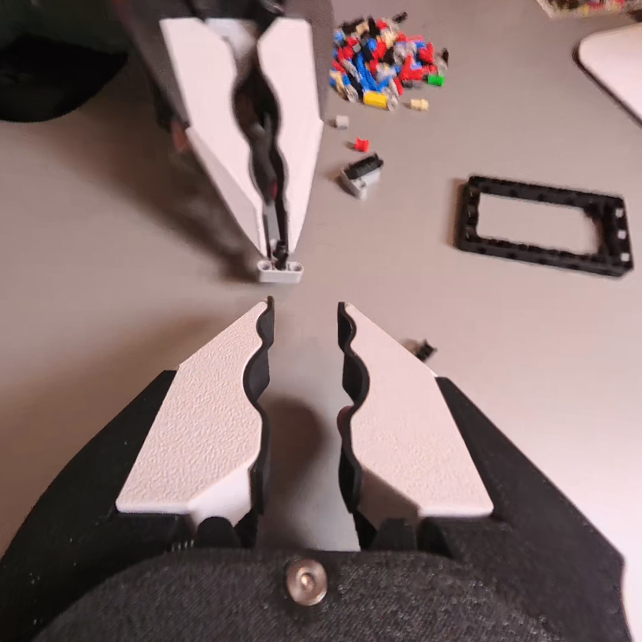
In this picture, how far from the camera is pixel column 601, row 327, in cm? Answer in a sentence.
The camera sees pixel column 601, row 327 at a depth of 18.5 cm.

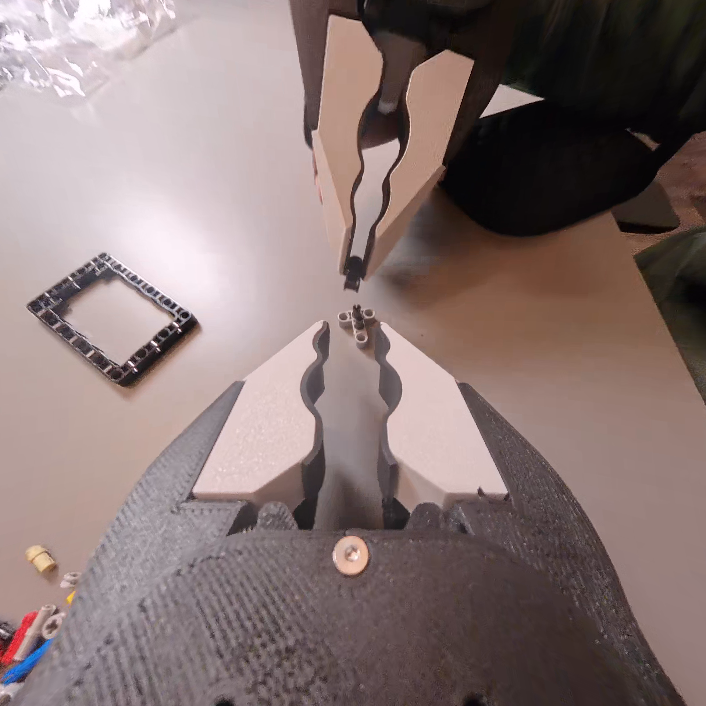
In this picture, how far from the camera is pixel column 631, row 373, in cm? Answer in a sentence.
The camera sees pixel column 631, row 373 at a depth of 17.8 cm.

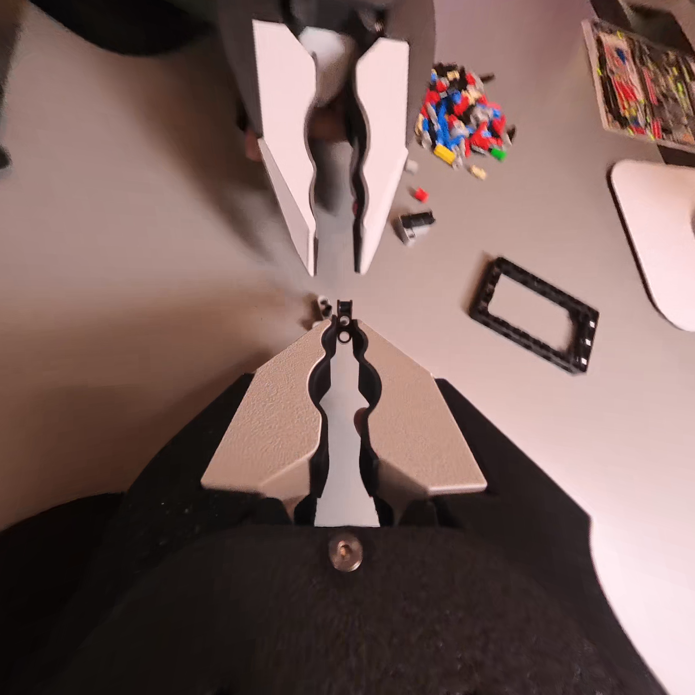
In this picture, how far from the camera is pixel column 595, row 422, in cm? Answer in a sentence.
The camera sees pixel column 595, row 422 at a depth of 20.1 cm.

